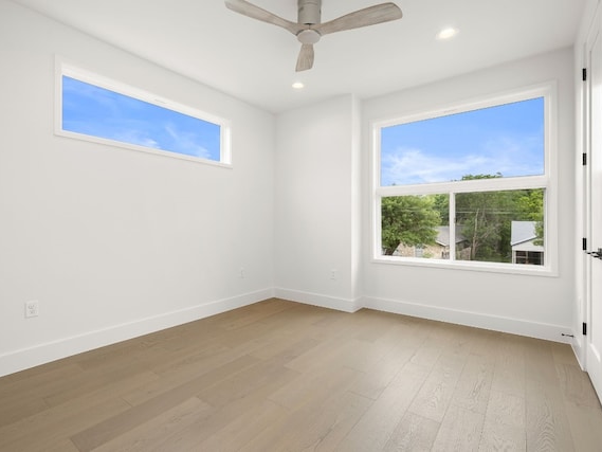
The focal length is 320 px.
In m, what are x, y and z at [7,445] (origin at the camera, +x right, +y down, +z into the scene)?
(-1.47, 1.10, 1.59)

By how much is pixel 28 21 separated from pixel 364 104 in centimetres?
340

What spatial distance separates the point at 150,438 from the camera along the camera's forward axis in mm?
1646

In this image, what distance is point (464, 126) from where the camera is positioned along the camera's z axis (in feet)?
11.7

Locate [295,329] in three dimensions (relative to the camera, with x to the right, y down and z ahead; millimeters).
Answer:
(-56, 1087, 3326)

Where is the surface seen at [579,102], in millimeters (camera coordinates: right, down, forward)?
(2306, -1025, 2637)

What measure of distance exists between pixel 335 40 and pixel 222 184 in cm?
207

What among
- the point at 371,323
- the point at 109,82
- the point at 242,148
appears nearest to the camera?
the point at 109,82

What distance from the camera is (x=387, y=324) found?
3466mm

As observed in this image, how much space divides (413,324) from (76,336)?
3.22m

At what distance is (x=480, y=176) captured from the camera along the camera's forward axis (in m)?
3.45

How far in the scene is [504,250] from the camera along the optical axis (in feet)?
10.9

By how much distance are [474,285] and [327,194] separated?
1997 mm

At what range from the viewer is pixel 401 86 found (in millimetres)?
3727

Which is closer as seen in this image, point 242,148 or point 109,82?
point 109,82

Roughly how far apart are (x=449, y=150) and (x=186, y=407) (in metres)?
3.55

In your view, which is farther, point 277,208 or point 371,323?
point 277,208

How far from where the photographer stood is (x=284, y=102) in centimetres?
426

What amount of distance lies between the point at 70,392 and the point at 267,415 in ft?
4.43

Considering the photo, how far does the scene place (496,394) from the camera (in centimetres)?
207

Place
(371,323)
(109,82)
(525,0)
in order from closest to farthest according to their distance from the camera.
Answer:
1. (525,0)
2. (109,82)
3. (371,323)

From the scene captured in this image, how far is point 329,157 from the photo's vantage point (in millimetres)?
4169
